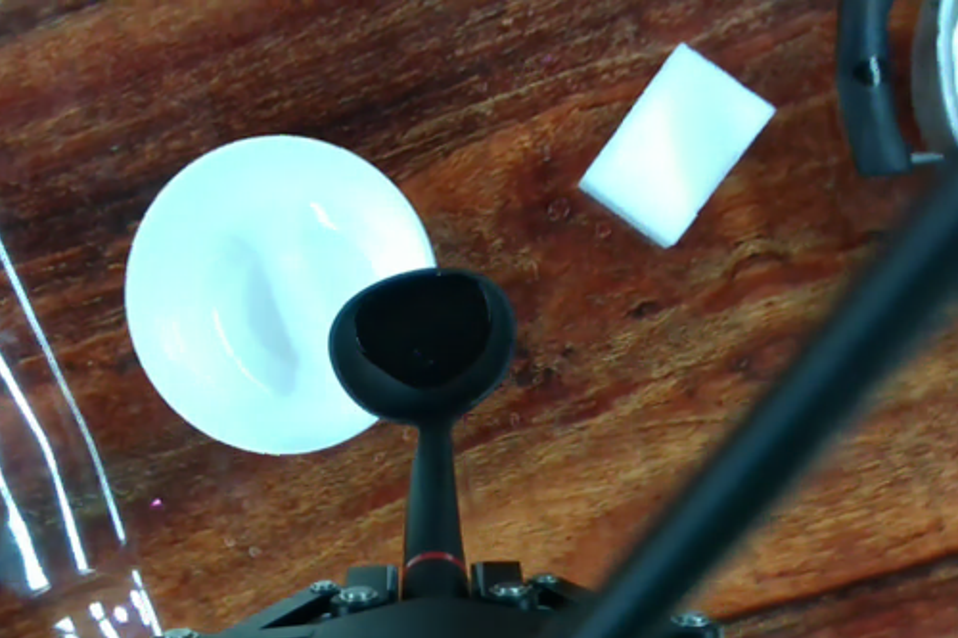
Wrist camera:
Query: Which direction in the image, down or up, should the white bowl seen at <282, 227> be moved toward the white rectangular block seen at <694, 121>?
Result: Up
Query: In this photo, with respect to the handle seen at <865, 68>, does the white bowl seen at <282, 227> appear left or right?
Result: Left
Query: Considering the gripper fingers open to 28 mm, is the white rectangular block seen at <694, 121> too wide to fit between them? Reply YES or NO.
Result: YES
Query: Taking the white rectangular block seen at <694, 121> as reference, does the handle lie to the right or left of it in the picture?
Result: Right
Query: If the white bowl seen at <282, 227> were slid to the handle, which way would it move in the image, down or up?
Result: Up
